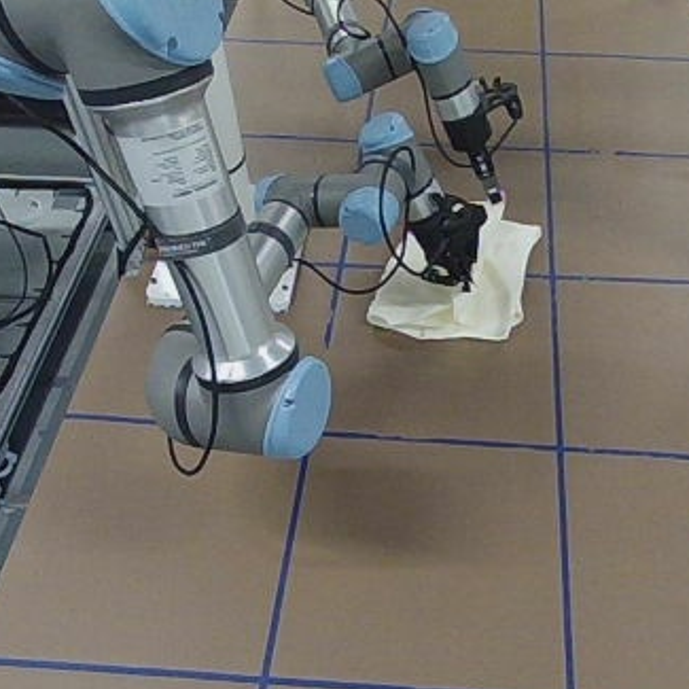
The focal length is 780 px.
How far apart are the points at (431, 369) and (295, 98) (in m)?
0.881
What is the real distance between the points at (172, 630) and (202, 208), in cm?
59.3
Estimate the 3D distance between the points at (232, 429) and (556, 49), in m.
1.588
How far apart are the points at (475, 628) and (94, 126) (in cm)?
98.3
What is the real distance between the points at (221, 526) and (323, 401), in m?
0.353
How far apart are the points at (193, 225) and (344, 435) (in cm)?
56.6
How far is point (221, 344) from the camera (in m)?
0.798
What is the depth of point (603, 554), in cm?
112.7
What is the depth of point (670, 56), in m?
1.947
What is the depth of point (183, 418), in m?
0.877
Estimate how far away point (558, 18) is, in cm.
205.2
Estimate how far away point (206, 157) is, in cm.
69.5
